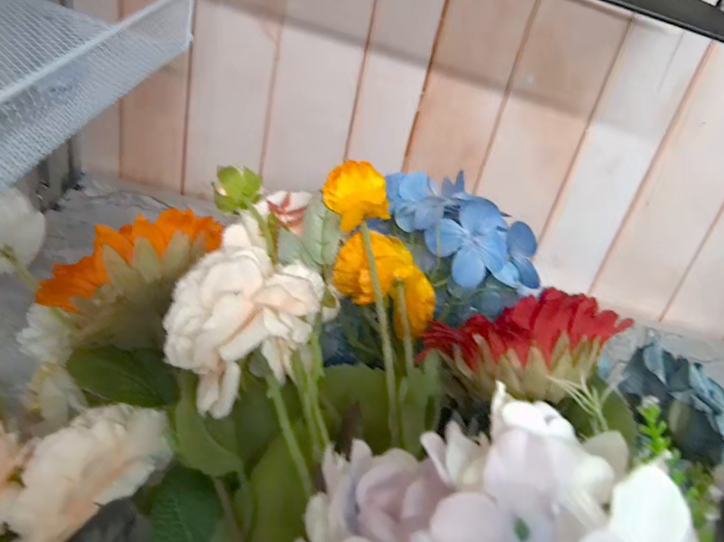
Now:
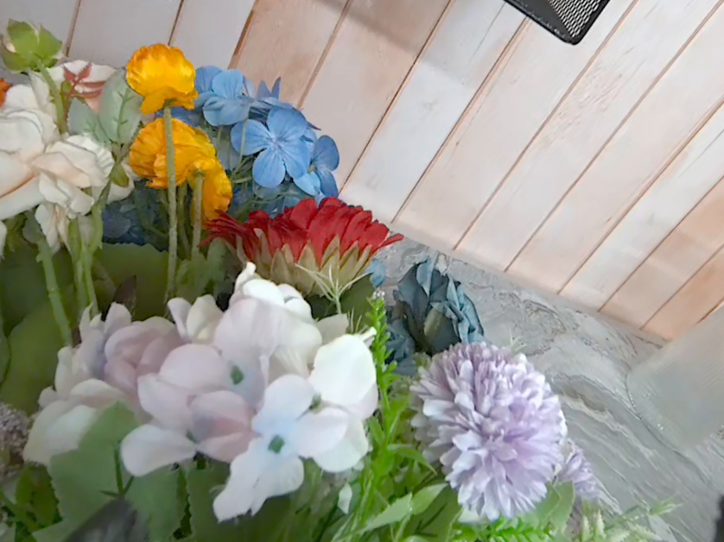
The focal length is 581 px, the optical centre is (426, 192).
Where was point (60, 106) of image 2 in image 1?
[269, 239]
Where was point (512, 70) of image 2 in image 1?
[699, 112]
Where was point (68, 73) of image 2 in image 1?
[272, 206]
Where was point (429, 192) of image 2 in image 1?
[623, 260]
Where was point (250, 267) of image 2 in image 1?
[501, 389]
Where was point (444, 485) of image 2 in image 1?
out of view
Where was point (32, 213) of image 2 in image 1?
[259, 349]
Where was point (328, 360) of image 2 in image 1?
[628, 502]
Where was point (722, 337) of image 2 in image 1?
out of view
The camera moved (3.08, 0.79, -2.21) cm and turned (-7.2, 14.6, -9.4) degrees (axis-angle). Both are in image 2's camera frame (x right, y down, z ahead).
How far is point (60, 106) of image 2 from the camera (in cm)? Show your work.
Same point in image 1: (269, 239)
Lens distortion: small
Corrected for the turn = (269, 239) rotated by (7.2, -14.6, 9.4) degrees = (95, 125)
Parallax in x = 95 − 60 = 35 px
Pixels from centre = 95 − 426 = -331 px
Depth = (focal length × move right − pixels from centre × move ahead) / parallax = (581 × 3.08 − (-331) × (-2.21)) / 35 = (1789.48 − 731.51) / 35 = 1057.97 / 35 = 30.2 cm
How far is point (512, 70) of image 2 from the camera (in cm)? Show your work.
Same point in image 1: (699, 112)
Lens distortion: small, but non-square pixels can throw off triangulation
Depth ≈ 53.0 cm
